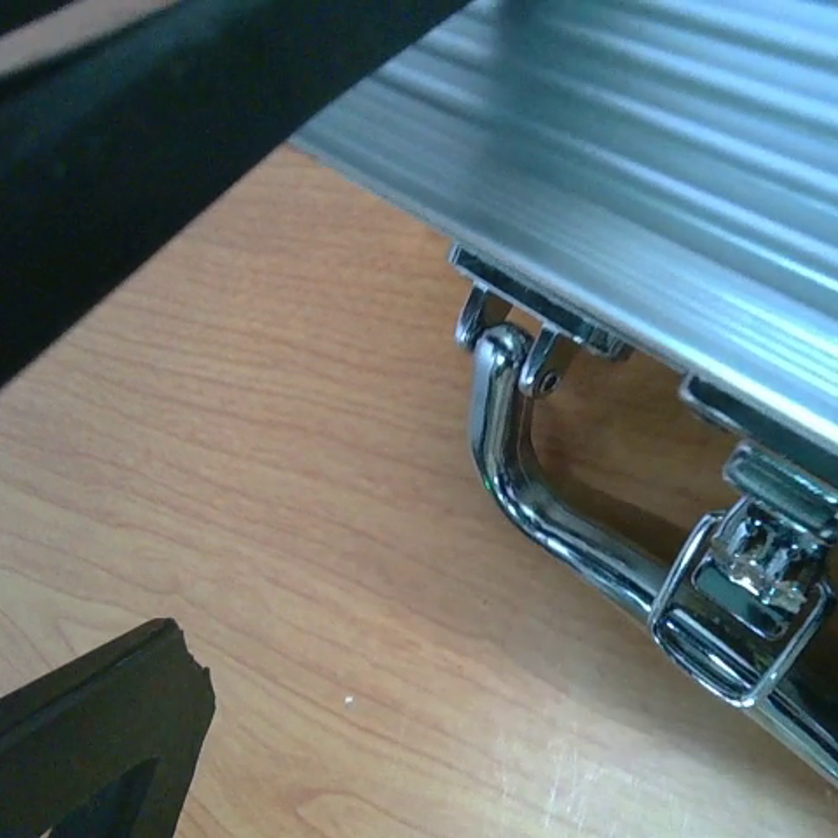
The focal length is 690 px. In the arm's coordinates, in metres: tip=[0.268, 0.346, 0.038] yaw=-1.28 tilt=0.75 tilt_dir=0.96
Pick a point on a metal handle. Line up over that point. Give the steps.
Metal handle: pixel (615, 566)
Going straight down, the gripper lands at: (609, 625)
Offset right in the picture ≈ 0.004 m
Offset up in the picture ≈ 0.010 m
Picture right, in the arm's axes = (cos(yaw), sin(yaw)) = (cos(-1.28), sin(-1.28)) = (0.287, -0.958)
Picture up, in the arm's axes = (-sin(yaw), cos(yaw)) = (0.958, 0.287)
Move = offset right × picture right + offset up × picture up = 0.004 × (0.287, -0.958) + 0.010 × (0.958, 0.287) = (0.011, -0.001) m
Target = tip + move = (0.268, 0.346) + (0.011, -0.001) = (0.279, 0.345) m
Length of the move = √(0.011² + (-0.001)²) = 0.011 m
Lined up to begin with (within 0.02 m)? 0.011 < 0.02, so yes
